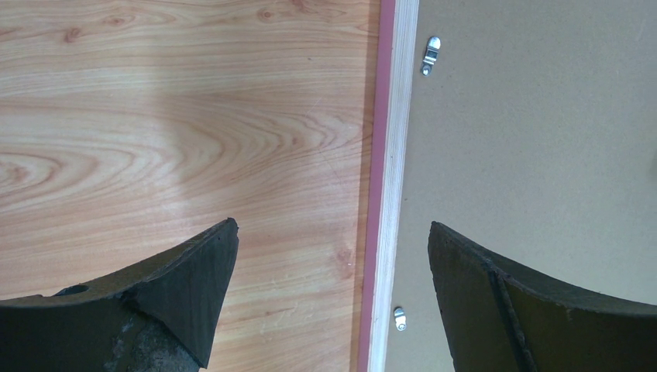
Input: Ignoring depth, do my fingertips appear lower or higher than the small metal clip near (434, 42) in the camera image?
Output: lower
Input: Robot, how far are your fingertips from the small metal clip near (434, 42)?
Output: 15.0 centimetres
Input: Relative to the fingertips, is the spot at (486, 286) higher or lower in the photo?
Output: lower
